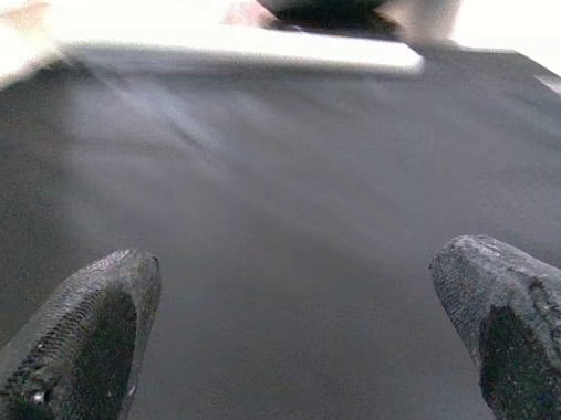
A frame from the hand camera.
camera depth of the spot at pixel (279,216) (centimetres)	24
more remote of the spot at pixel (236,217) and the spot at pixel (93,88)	spot at pixel (93,88)
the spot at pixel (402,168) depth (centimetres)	29
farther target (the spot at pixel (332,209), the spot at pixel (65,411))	spot at pixel (332,209)
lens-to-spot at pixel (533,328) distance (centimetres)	7
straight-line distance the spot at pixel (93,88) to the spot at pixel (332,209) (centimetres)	27
